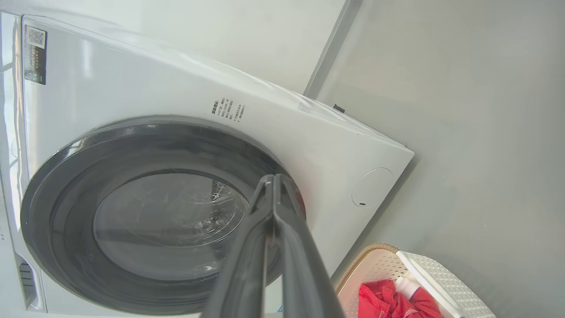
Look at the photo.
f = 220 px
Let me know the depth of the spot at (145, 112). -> ~271 mm
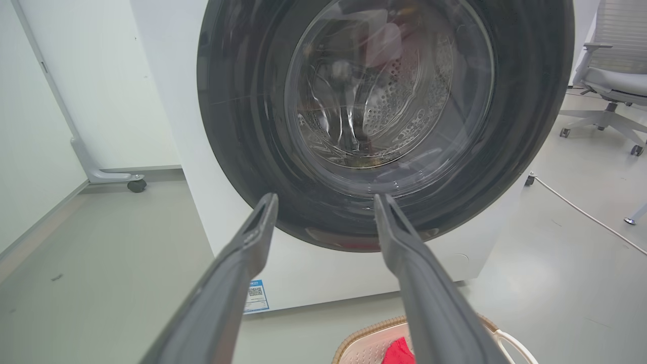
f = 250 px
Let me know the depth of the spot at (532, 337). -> ~510 mm
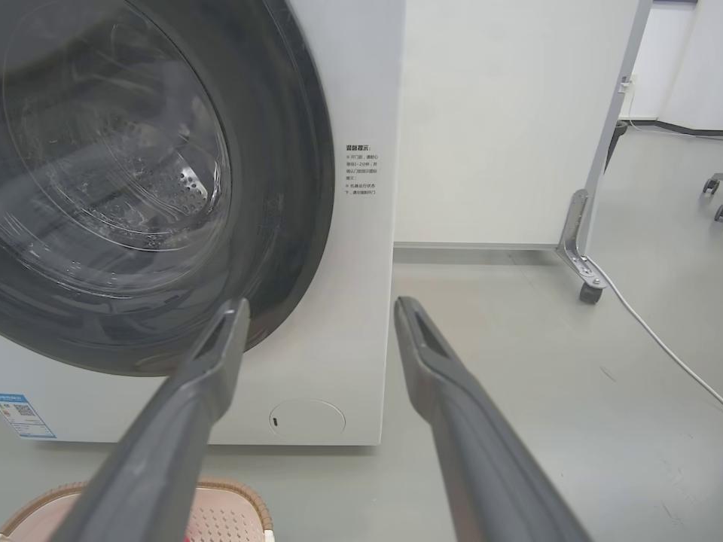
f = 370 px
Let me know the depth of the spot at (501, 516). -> ~56 mm
